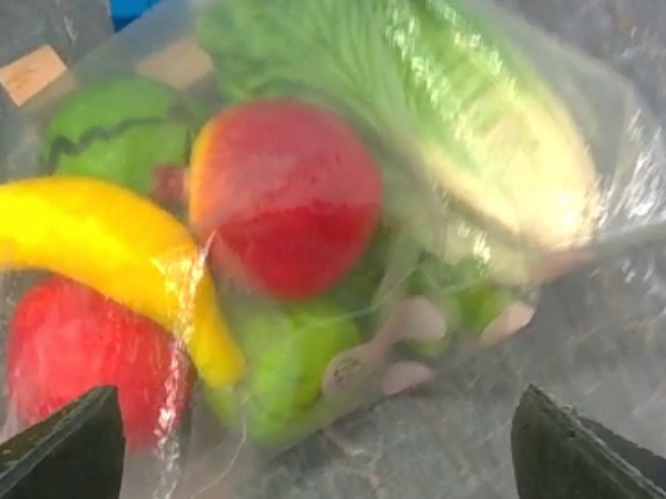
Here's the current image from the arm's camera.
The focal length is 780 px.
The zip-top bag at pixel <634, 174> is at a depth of 28.8 cm.
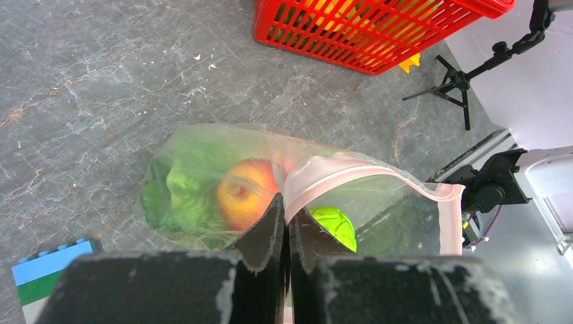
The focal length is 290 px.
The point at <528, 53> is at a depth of 62.2 cm.
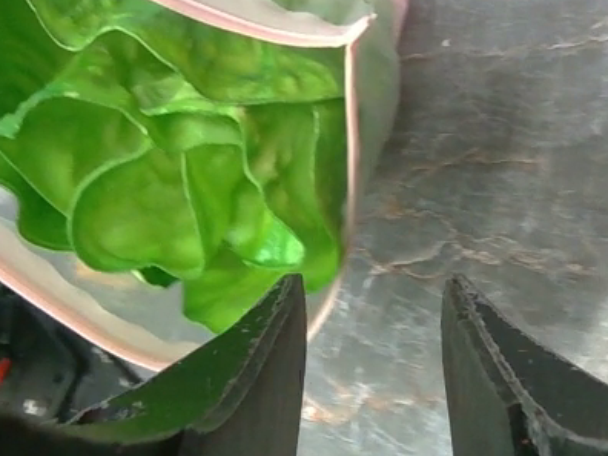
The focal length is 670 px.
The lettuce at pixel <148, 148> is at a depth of 16.4 cm.
